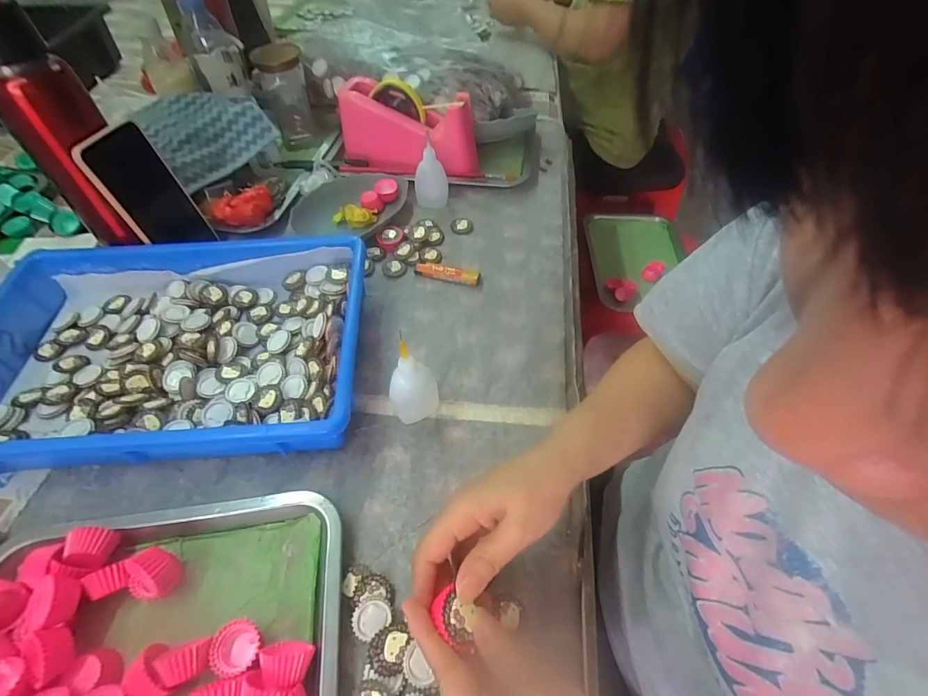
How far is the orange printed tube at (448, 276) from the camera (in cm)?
53.4
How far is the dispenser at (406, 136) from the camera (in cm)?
64.9
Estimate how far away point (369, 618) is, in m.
0.308
